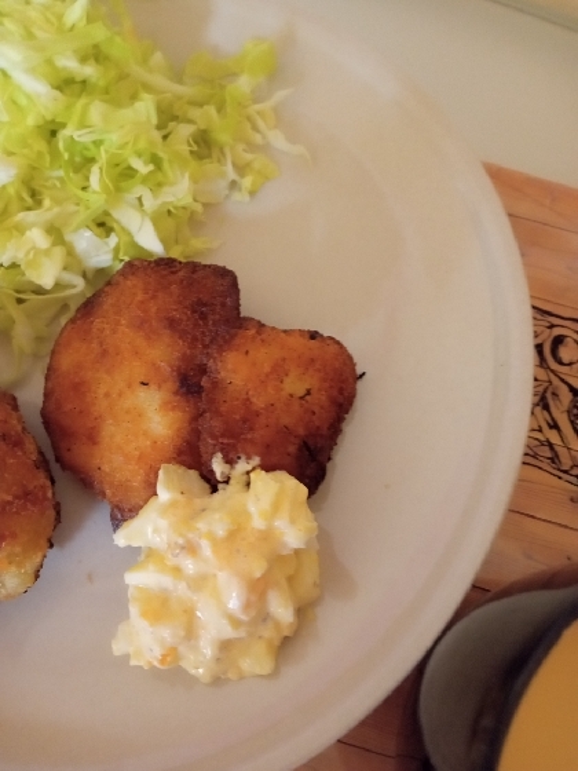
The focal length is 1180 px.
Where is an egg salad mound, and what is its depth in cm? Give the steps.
Location: (218, 572)
Edge pixels: (165, 665), (273, 472)
Size in pixels = sqrt((273 - 165)^2 + (665 - 472)^2) = 221 px
Actual size ≈ 6.2 cm
Distance from the camera = focal length * actual size / size in pixels = 1180 * 6.2 / 221 = 33.1 cm
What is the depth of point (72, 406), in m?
0.363
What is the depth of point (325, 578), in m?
0.351
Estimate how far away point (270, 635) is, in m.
0.336
